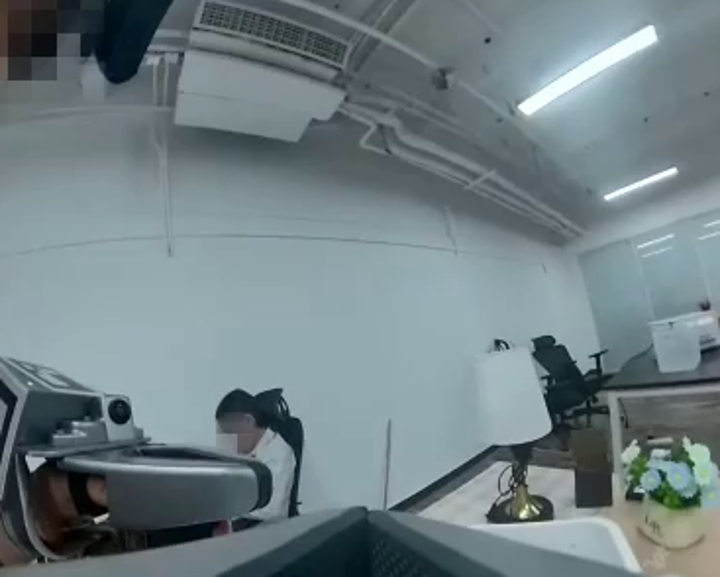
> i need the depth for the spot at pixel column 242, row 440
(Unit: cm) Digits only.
100.5
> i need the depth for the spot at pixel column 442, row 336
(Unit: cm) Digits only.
246.4
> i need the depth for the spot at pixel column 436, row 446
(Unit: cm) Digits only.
202.1
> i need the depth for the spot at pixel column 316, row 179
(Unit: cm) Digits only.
231.8
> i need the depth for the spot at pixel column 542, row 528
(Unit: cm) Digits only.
20.0
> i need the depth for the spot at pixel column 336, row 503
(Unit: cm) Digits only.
148.7
